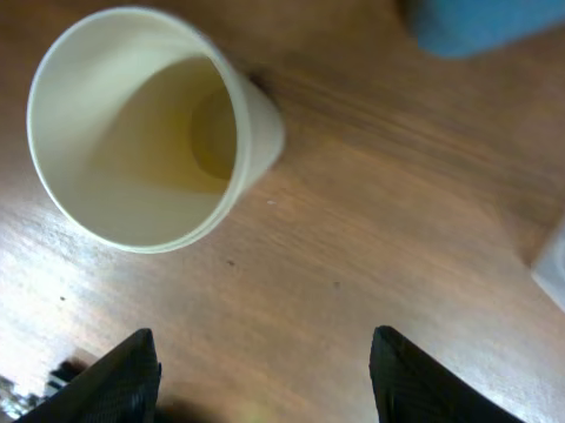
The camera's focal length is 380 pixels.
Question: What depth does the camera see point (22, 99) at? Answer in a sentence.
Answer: Seen from the camera, point (22, 99) lies at a depth of 333 mm.

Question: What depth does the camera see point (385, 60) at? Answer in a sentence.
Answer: Seen from the camera, point (385, 60) lies at a depth of 280 mm.

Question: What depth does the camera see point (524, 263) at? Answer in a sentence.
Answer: Seen from the camera, point (524, 263) lies at a depth of 293 mm.

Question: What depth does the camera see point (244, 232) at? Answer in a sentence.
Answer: Seen from the camera, point (244, 232) lies at a depth of 324 mm.

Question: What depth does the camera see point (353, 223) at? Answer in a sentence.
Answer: Seen from the camera, point (353, 223) lies at a depth of 308 mm.

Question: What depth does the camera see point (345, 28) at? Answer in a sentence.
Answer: Seen from the camera, point (345, 28) lies at a depth of 280 mm.

